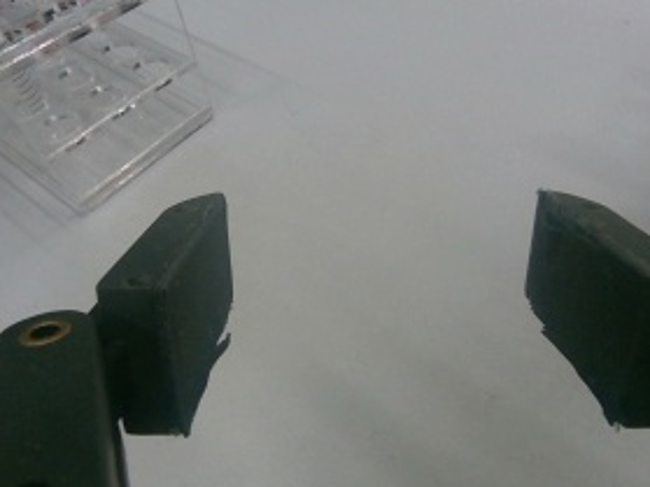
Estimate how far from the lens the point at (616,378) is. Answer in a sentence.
The camera is 7.4 cm from the point at (616,378).
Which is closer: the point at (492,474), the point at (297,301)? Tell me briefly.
Should be the point at (492,474).
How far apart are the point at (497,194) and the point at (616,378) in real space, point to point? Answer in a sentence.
I get 14.9 cm.
